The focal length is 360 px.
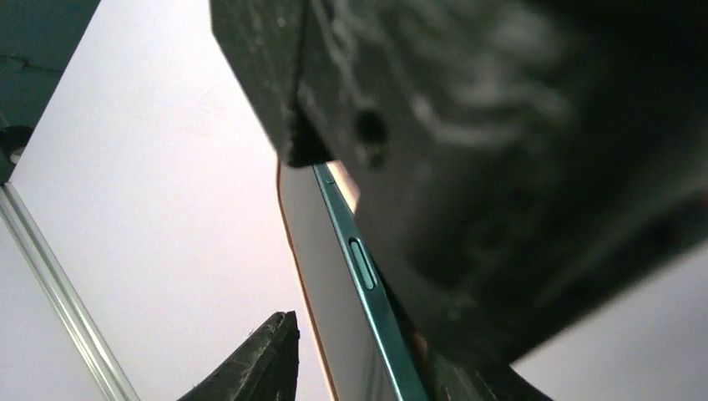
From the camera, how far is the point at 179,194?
1.673ft

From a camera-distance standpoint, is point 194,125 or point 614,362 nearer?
point 614,362

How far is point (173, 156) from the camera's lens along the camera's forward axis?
1.649 ft

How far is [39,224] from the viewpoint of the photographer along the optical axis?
0.666 metres

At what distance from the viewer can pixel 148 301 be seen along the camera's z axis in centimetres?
57.1

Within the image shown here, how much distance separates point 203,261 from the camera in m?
0.514

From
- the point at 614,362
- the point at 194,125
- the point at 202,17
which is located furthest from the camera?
the point at 194,125

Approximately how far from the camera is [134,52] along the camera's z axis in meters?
0.495

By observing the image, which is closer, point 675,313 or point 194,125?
point 675,313

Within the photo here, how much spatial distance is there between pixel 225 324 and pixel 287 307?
0.375 ft

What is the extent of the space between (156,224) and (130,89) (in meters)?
0.197

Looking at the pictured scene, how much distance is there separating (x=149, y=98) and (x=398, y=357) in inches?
20.93

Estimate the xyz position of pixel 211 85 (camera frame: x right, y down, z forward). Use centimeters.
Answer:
(-18.1, -14.3, 45.3)

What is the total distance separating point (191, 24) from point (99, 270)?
1.446ft

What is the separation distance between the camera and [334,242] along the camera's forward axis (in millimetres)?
122

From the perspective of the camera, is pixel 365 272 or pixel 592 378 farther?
pixel 592 378

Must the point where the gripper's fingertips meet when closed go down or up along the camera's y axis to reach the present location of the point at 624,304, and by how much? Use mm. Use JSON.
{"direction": "down", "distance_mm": 62}

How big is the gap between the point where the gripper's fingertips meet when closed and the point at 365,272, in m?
0.018

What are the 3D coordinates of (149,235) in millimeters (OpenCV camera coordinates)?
(-313, 54, 546)

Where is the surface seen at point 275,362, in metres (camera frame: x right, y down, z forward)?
(-0.017, 0.034, 0.075)

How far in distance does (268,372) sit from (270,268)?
0.417 m

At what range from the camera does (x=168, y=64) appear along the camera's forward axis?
474 mm

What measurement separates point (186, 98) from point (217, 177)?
0.361ft

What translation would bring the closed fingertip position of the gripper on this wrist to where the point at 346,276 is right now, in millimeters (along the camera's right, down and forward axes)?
(-5, -11, 18)

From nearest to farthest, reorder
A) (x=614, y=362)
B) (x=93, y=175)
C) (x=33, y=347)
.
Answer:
1. (x=614, y=362)
2. (x=93, y=175)
3. (x=33, y=347)

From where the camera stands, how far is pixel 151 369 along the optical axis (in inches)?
23.27

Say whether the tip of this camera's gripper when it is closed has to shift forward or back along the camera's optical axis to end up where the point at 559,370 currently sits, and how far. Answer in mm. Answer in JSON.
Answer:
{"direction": "forward", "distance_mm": 262}
